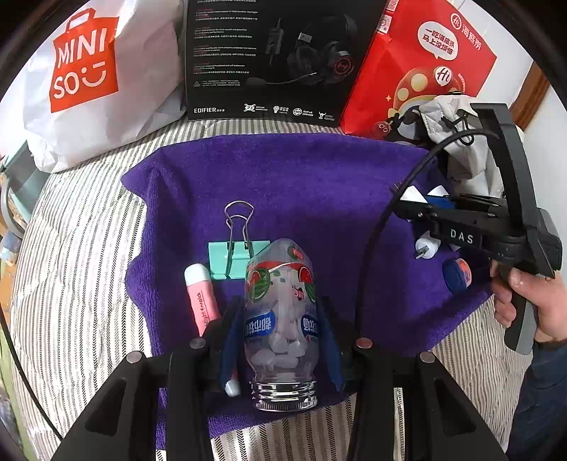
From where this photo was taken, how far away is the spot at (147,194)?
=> 5.4 inches
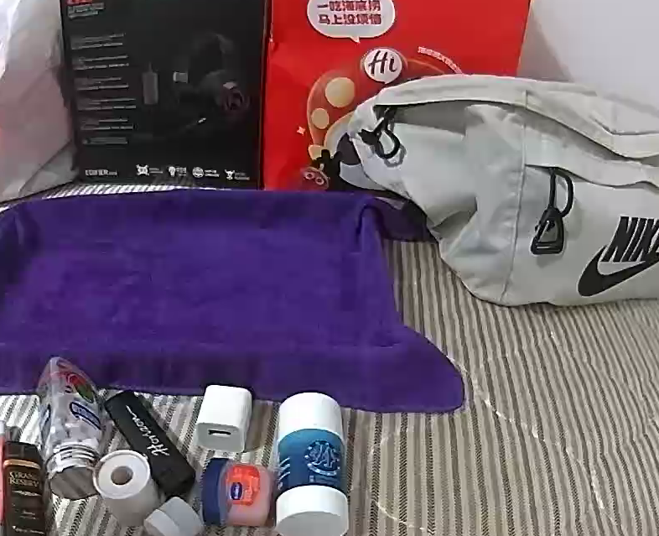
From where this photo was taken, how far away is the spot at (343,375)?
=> 11.8 inches
